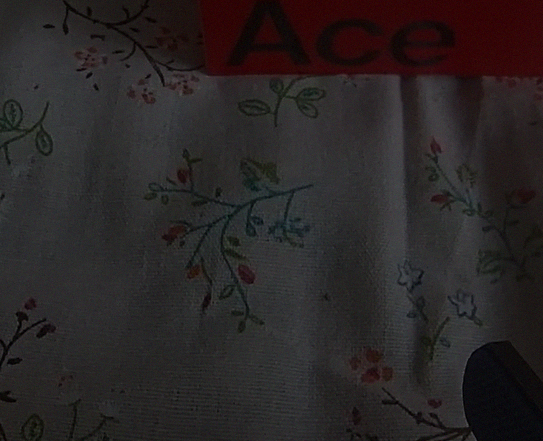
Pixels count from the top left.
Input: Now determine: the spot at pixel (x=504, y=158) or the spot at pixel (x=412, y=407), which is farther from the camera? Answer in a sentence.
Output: The spot at pixel (x=504, y=158) is deeper.
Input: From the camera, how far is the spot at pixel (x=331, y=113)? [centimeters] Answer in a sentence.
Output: I'd estimate 18.7 cm.
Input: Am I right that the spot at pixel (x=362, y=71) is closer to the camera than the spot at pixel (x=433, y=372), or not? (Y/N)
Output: N.
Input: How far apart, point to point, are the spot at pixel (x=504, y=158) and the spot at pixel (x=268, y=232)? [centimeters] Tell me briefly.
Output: Around 7.9 cm, point to point.
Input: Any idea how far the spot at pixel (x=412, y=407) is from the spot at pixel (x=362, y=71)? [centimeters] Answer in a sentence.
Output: The distance is about 10.5 cm.
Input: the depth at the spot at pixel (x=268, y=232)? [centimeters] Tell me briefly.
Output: 16.7 cm, roughly.
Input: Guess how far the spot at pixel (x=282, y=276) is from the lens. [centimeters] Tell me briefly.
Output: Estimated at 16.2 cm.
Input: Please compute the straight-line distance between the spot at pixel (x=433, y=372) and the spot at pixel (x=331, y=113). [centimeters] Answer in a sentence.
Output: That's roughly 8.4 cm.
